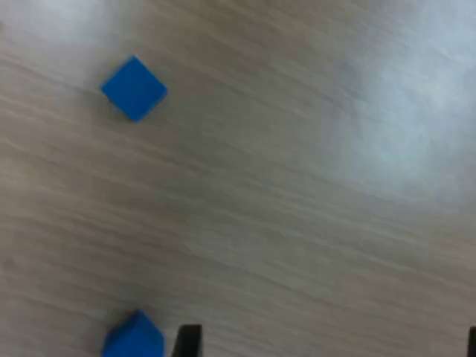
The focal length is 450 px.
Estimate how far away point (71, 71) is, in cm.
25.8
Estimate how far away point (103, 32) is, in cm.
25.8
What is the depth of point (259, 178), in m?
0.283
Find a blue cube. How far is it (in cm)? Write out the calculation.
Position in the image: (132, 88)
Endpoints: (117, 107), (151, 72)
Size in the image = √((151 - 117)² + (107 - 72)²) = 49 px
Actual size ≈ 2.5 cm
Depth = focal length × actual size / size in the image = 450 × 2.5 / 49 = 23.0 cm
